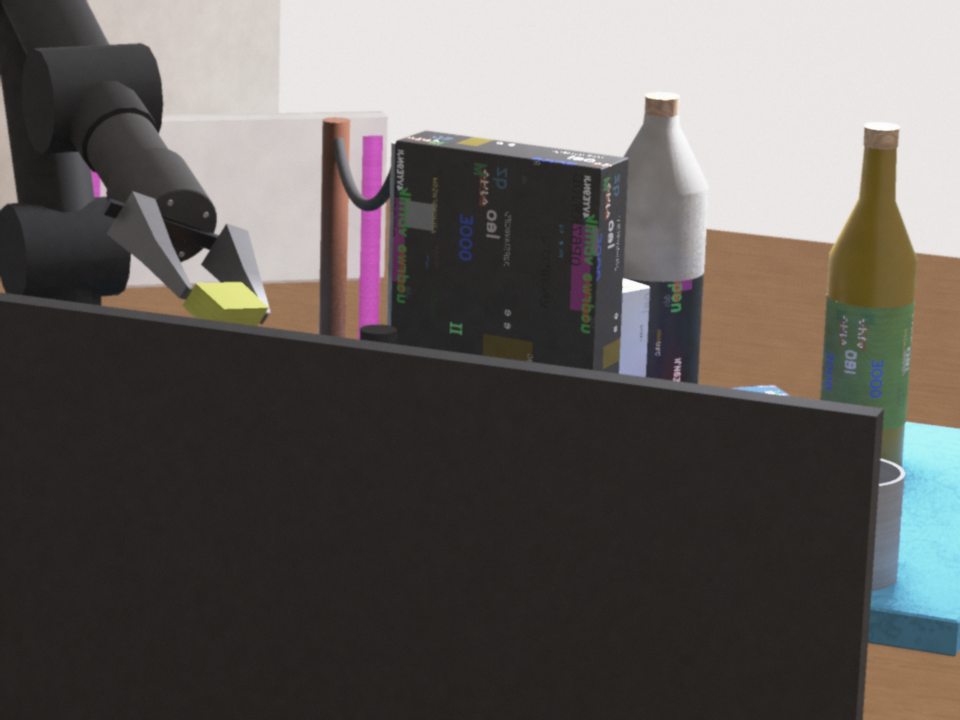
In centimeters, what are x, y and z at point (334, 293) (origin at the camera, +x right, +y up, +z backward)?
(-13.8, 6.3, -297.6)

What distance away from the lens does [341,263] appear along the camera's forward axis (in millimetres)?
2971

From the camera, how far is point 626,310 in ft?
8.78

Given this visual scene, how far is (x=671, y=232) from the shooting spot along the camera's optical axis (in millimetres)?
2726

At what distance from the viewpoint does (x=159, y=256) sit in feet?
7.62

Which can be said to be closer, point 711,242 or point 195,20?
point 711,242

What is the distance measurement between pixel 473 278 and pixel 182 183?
304 millimetres

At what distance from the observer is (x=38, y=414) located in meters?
2.19

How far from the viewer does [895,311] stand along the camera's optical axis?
2.70 meters

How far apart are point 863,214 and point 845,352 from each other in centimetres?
12.1

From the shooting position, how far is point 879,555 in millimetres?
2438

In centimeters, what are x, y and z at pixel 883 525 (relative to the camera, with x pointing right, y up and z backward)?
(31.3, -12.8, -243.2)

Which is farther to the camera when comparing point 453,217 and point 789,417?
point 453,217

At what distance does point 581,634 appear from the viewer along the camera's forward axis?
2.08 meters

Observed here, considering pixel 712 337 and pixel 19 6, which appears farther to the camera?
pixel 712 337

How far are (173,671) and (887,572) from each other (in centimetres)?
58.9

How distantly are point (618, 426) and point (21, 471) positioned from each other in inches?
17.64
